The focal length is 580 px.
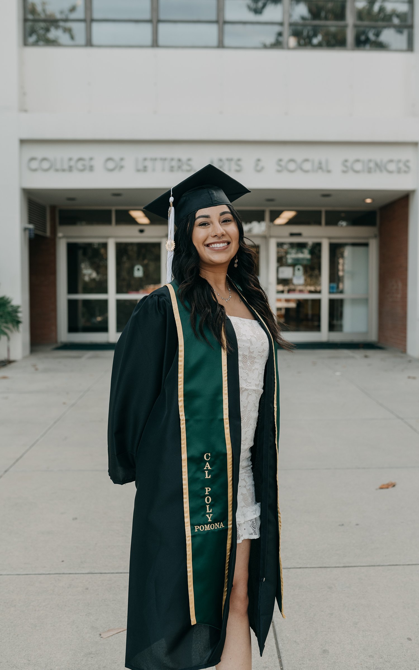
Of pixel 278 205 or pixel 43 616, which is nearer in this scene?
pixel 43 616

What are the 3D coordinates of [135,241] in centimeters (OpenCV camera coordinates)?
(-171, -215, 1336)

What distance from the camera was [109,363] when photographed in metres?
10.7

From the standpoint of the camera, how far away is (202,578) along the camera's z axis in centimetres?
184

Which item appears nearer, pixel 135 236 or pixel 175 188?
pixel 175 188

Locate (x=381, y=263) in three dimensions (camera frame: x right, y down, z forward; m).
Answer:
(3.91, -1.62, 13.18)

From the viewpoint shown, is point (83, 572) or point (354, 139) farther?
point (354, 139)

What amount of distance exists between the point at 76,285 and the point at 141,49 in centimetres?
525

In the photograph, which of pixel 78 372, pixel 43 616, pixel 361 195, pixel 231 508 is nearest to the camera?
pixel 231 508

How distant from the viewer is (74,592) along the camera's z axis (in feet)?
9.66

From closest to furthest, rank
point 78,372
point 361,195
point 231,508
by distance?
point 231,508 < point 78,372 < point 361,195

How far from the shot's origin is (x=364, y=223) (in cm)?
1338

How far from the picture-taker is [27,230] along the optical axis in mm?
10953

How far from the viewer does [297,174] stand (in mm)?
10898

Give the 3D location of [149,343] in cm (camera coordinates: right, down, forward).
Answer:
(-20, 3, 189)

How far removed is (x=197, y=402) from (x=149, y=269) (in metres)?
11.9

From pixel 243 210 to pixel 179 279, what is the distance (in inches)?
465

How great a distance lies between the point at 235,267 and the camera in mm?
2359

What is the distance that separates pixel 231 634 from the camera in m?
1.99

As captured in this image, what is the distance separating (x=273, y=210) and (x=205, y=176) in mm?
11588

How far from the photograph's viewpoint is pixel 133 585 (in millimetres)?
1886

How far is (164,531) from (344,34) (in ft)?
37.5

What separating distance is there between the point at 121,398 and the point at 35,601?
1555mm
